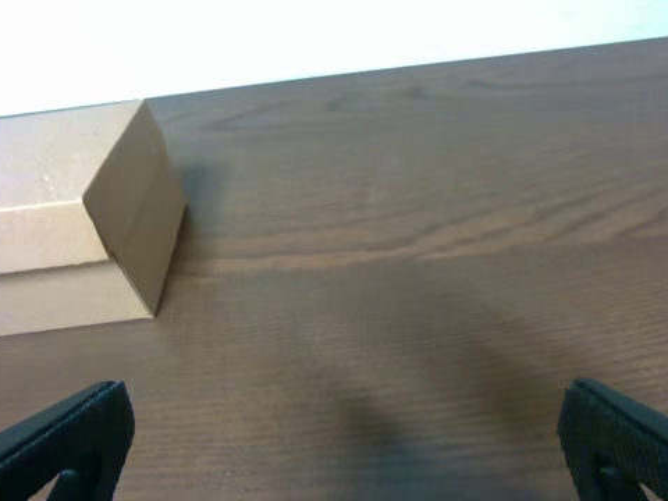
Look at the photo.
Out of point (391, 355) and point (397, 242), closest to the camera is point (391, 355).
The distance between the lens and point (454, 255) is thirteen inches.
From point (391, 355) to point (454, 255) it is four inches.
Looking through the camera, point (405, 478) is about nine inches away.
